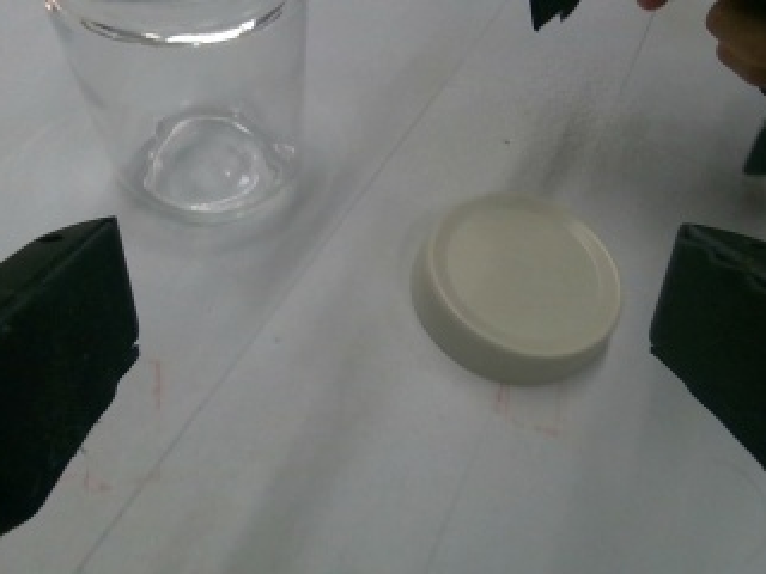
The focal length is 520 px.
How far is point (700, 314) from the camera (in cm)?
7.4
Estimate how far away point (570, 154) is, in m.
0.281
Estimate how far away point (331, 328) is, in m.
0.206
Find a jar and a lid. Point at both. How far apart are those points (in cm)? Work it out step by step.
Jar: at (195, 108), depth ≈ 18.5 cm
Lid: at (523, 285), depth ≈ 20.4 cm
Difference in the image plane ≈ 13.8 cm
Depth difference = 20.4 − 18.5 = 1.9 cm
Distance = √(difference in the image plane² + depth difference²) = √(13.8² + 1.9²) = 13.9 cm
